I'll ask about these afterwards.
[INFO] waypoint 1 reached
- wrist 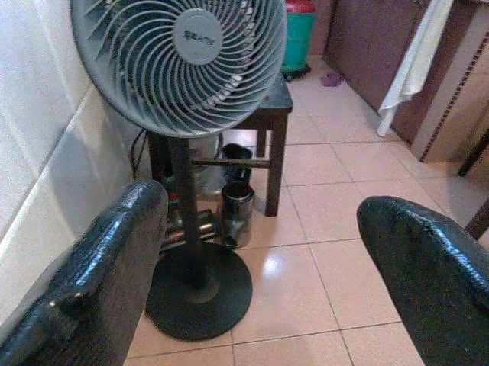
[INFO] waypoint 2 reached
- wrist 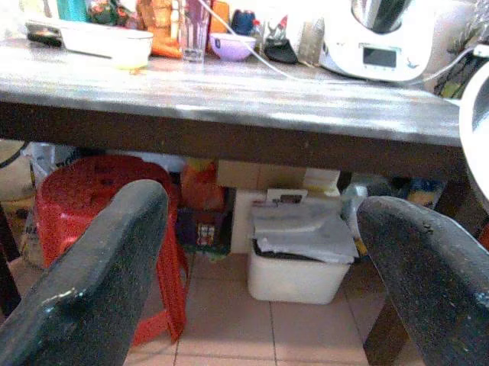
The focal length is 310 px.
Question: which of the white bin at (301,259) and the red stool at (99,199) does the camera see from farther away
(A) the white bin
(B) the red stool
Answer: (A)

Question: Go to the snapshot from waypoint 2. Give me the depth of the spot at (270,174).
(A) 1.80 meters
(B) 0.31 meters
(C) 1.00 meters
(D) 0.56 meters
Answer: (C)

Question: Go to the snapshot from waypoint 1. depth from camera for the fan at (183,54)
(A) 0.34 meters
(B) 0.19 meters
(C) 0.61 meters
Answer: (A)

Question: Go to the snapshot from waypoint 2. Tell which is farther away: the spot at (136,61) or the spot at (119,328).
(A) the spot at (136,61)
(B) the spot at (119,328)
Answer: (A)

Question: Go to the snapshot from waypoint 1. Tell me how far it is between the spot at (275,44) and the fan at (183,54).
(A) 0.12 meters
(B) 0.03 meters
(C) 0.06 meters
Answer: (A)

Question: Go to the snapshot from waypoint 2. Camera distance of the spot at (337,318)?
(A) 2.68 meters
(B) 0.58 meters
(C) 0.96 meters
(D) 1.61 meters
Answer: (C)

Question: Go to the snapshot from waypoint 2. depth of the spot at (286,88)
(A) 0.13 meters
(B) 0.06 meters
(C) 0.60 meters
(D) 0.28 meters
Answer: (C)

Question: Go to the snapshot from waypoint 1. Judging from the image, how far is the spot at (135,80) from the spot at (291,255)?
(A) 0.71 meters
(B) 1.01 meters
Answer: (A)

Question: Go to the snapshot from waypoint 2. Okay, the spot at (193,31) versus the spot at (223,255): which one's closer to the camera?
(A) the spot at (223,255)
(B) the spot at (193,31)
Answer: (B)

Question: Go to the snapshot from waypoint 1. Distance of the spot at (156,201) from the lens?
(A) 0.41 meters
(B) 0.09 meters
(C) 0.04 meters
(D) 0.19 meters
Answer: (B)

